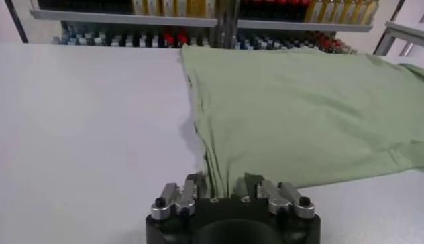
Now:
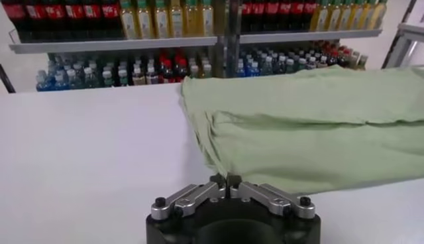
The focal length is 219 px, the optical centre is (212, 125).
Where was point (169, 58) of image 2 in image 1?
[173, 35]
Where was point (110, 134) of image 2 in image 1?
[120, 75]
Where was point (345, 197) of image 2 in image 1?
[269, 119]
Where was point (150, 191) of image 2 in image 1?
[145, 105]
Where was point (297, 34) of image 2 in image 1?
[291, 23]
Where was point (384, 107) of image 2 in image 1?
[327, 77]
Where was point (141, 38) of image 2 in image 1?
[148, 14]
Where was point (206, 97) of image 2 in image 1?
[193, 59]
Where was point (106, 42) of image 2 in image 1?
[117, 15]
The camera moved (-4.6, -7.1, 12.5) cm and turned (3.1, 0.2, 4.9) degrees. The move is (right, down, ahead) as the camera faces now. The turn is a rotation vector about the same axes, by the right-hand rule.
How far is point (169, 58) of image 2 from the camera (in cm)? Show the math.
In image 1: (173, 35)
Lens distortion: small
Without the rotation = (173, 35) rotated by (-3.1, -0.2, -4.9) degrees = (166, 52)
Disparity in y = 52 − 58 = -6 px, too small to triangulate
Estimated depth ≈ 116.2 cm
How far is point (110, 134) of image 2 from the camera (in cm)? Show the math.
In image 1: (120, 75)
Lens distortion: small
Without the rotation = (120, 75) rotated by (-3.1, -0.2, -4.9) degrees = (117, 95)
Disparity in y = 95 − 134 = -39 px
Pixels from centre = 95 − 125 = -30 px
Depth = (focal length × move down − pixels from centre × move ahead) / disparity = (219 × (-7.1) − (-30) × 12.5) / (-39) = (-1554.9 − (-375)) / (-39) = -1179.9 / (-39) = 30.3 cm
